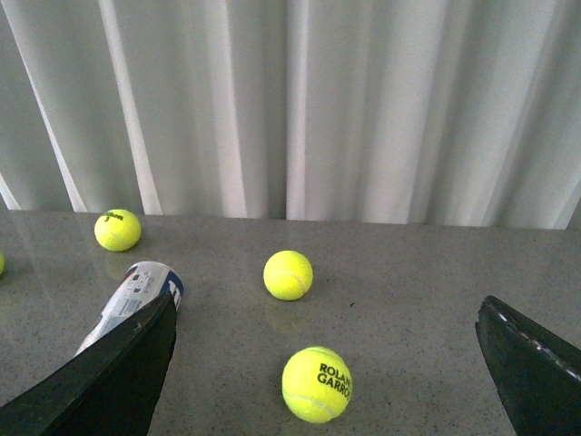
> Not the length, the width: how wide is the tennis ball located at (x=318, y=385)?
To grasp the tennis ball located at (x=318, y=385), the gripper must open about 6.6 cm.
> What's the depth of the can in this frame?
The can is at a depth of 41.7 cm.
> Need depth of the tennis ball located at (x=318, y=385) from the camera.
The range from the camera to the tennis ball located at (x=318, y=385) is 32.9 cm.
